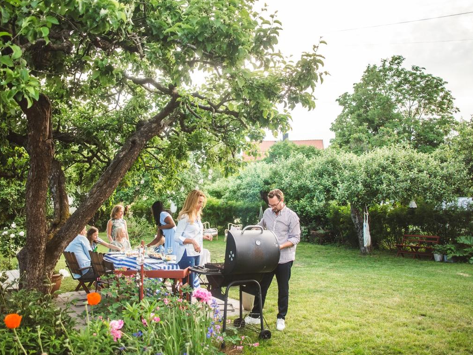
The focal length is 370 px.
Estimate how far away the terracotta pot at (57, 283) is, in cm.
621.5
